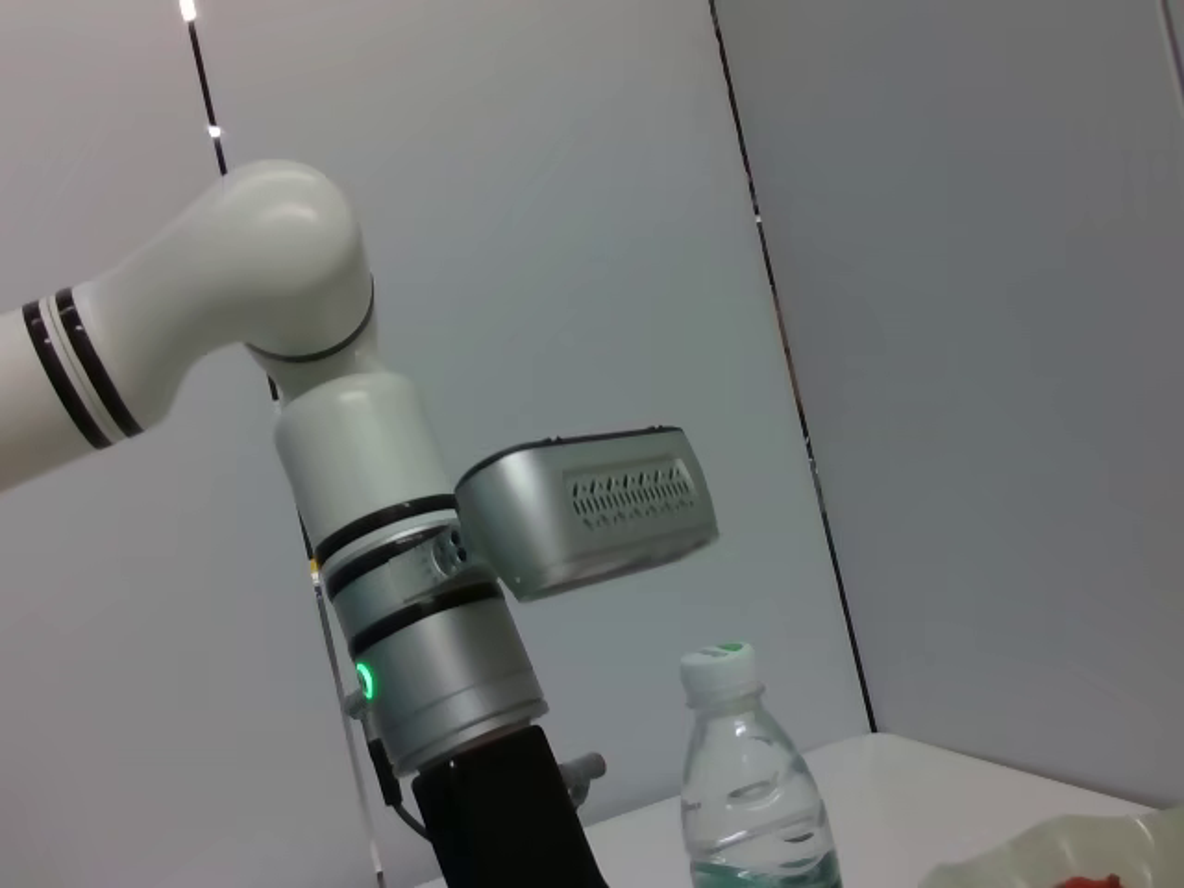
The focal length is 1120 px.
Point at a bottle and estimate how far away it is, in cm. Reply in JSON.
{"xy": [753, 813], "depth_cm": 44.7}
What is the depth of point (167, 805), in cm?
77.0
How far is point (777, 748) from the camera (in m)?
0.459
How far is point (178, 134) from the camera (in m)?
0.804
